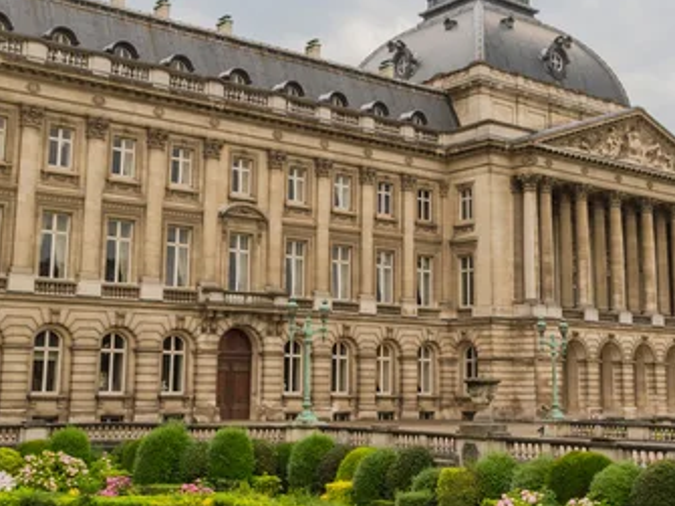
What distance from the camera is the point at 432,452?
32.0 metres

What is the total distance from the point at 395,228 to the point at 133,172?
16.3 metres

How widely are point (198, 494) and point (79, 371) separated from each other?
853 inches

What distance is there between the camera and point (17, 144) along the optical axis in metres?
44.5

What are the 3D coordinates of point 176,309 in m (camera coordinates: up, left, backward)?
(-2.59, 7.45, -47.94)

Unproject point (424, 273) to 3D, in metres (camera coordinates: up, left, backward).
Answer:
(-1.16, -5.06, -59.50)

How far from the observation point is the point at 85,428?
121 feet

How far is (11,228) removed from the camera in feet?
145

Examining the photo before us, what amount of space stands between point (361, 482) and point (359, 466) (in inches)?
19.4

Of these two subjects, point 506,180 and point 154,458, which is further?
point 506,180

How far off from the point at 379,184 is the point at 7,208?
840 inches

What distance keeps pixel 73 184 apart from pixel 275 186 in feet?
34.9

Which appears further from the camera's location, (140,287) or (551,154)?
(551,154)

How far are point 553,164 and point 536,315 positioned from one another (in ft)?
30.7

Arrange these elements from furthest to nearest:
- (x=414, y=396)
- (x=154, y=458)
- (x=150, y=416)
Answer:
(x=414, y=396) > (x=150, y=416) > (x=154, y=458)

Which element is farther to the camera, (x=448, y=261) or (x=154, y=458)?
(x=448, y=261)

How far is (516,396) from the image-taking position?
56.3 meters

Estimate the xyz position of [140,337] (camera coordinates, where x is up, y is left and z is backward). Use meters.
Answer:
(-3.77, 8.85, -46.64)

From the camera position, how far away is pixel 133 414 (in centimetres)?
4605

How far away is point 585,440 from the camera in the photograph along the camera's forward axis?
1088 inches

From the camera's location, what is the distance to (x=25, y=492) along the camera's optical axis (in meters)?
24.0

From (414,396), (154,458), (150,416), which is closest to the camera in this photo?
(154,458)

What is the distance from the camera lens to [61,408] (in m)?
44.3
